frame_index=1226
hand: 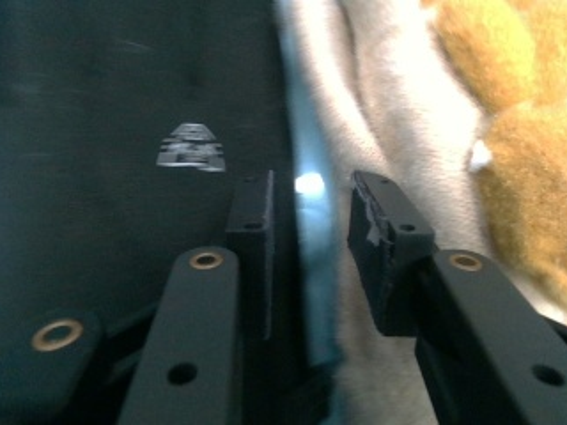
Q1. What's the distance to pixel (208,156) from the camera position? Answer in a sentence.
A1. It's about 10.4 cm away.

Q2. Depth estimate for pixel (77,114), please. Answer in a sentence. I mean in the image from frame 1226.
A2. I'd say 10.1 cm.

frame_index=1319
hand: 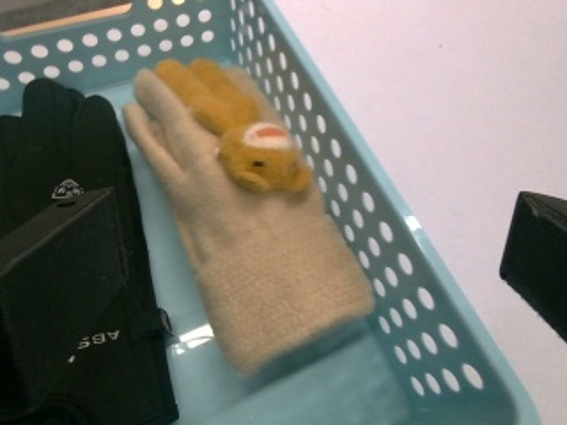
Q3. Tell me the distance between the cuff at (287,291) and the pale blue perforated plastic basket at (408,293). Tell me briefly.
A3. Estimated: 5.0 cm.

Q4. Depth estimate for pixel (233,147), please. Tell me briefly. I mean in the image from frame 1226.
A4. 10.7 cm or so.

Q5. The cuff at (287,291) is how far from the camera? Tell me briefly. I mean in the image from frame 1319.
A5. Estimated at 16.7 cm.

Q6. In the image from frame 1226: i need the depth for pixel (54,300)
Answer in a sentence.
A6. I'd estimate 9.6 cm.

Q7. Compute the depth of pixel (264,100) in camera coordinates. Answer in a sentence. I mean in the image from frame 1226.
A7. Pixel (264,100) sits about 11.3 cm away.

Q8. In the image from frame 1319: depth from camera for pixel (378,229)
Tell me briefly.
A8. Depth: 16.2 cm.

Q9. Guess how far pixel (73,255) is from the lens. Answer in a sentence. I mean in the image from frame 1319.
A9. It's roughly 7.3 cm from the lens.

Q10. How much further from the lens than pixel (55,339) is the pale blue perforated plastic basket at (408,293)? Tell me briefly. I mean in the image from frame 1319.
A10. Estimated 8.8 cm.

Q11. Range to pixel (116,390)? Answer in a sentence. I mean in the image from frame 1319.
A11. The camera is 16.7 cm from pixel (116,390).

